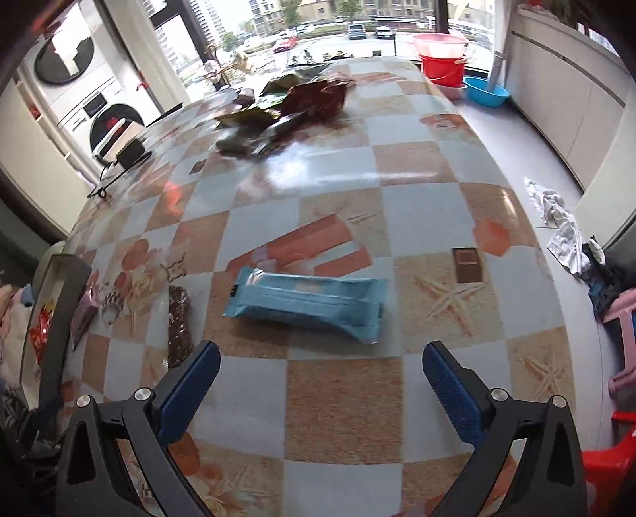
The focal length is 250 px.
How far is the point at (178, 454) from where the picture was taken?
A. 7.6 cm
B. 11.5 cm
B.
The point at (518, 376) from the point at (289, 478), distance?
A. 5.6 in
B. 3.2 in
A.
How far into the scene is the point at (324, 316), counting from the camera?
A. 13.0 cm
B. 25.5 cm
A.
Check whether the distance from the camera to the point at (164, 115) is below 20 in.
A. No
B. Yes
A.
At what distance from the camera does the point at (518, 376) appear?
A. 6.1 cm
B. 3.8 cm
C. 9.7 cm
C.
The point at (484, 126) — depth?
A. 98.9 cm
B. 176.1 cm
A.
